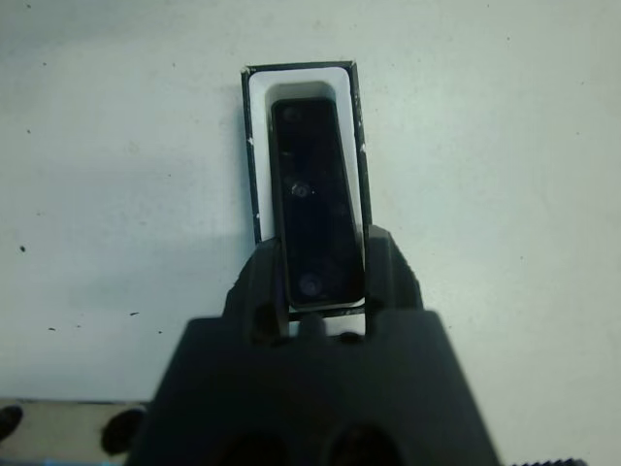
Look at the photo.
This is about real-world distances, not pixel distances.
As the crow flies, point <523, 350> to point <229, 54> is 21.2 centimetres.
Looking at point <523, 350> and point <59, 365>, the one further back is point <523, 350>.
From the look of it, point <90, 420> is 12.6 centimetres from the camera.
